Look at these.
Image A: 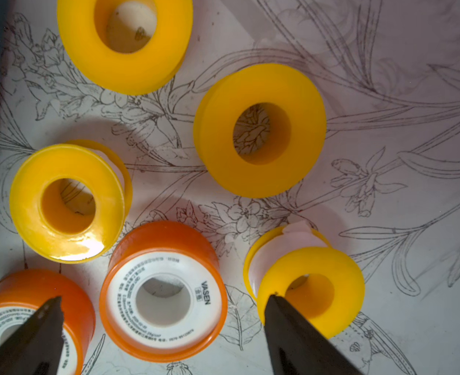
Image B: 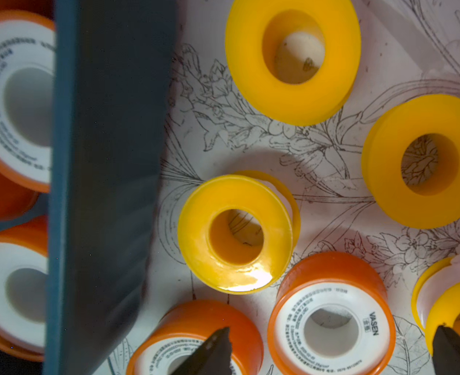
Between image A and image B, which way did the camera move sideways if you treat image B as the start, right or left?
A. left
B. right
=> B
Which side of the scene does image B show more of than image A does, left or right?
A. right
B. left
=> B
